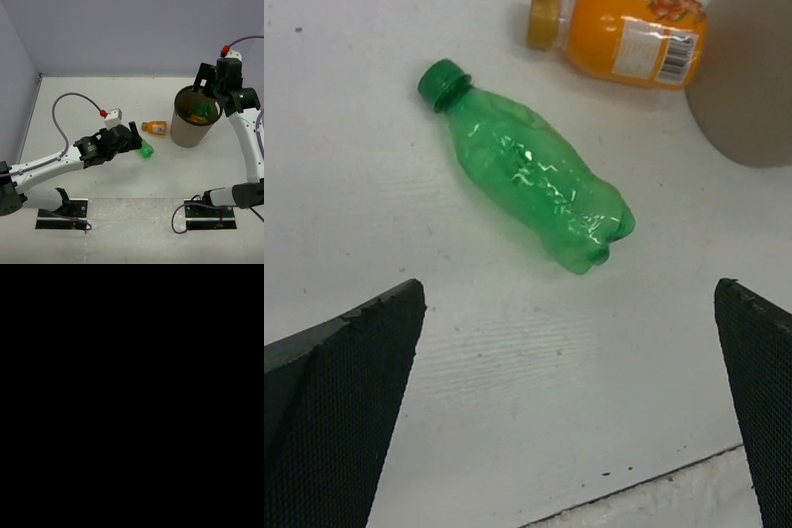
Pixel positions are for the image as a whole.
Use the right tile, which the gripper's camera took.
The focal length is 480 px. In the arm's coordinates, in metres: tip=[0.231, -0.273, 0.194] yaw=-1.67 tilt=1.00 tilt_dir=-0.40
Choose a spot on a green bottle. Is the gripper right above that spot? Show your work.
Green bottle: at (527, 173)
Spot straight below the gripper: (453, 296)
Offset right in the picture ≈ 0.035 m
Offset up in the picture ≈ 0.077 m
Picture right, in the arm's axes = (cos(yaw), sin(yaw)) = (cos(-1.67), sin(-1.67)) = (-0.099, -0.995)
Picture up, in the arm's axes = (-sin(yaw), cos(yaw)) = (0.995, -0.099)
Move = offset right · picture right + offset up · picture up = 0.035 · (-0.099, -0.995) + 0.077 · (0.995, -0.099) = (0.073, -0.042) m
New position = tip + move = (0.231, -0.273) + (0.073, -0.042) = (0.304, -0.315) m
Length of the move = √(0.073² + (-0.042)²) = 0.084 m
Lined up (within 0.02 m)? 0.084 ≥ 0.02, so no
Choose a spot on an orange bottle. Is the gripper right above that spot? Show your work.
Orange bottle: at (619, 36)
Spot straight below the gripper: (453, 296)
Offset right in the picture ≈ 0.090 m
Offset up in the picture ≈ 0.170 m
Picture right, in the arm's axes = (cos(yaw), sin(yaw)) = (cos(-1.67), sin(-1.67)) = (-0.099, -0.995)
Picture up, in the arm's axes = (-sin(yaw), cos(yaw)) = (0.995, -0.099)
Move = offset right · picture right + offset up · picture up = 0.090 · (-0.099, -0.995) + 0.170 · (0.995, -0.099) = (0.160, -0.106) m
New position = tip + move = (0.231, -0.273) + (0.160, -0.106) = (0.391, -0.379) m
Length of the move = √(0.160² + (-0.106)²) = 0.192 m
Lined up (within 0.02 m)? 0.192 ≥ 0.02, so no
